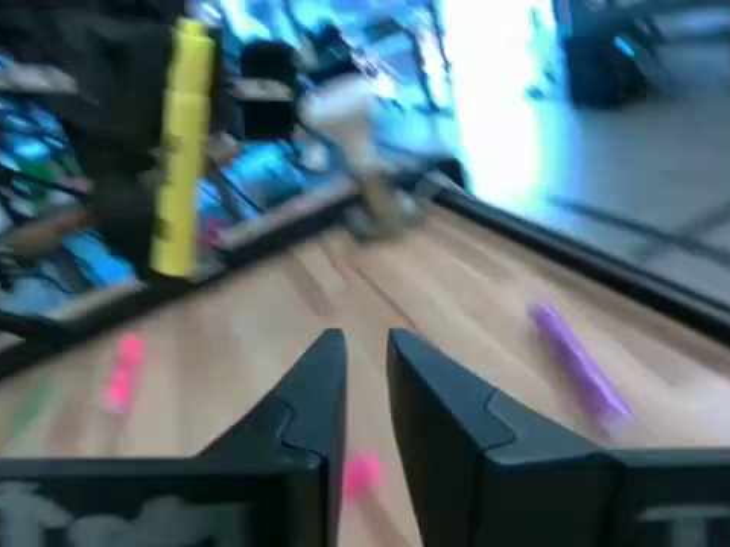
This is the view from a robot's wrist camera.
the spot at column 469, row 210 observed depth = 57.2 centimetres
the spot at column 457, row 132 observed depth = 379.4 centimetres
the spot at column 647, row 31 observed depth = 305.8 centimetres
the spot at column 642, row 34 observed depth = 305.9 centimetres
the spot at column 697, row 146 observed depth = 242.0 centimetres
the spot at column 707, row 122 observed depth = 260.5 centimetres
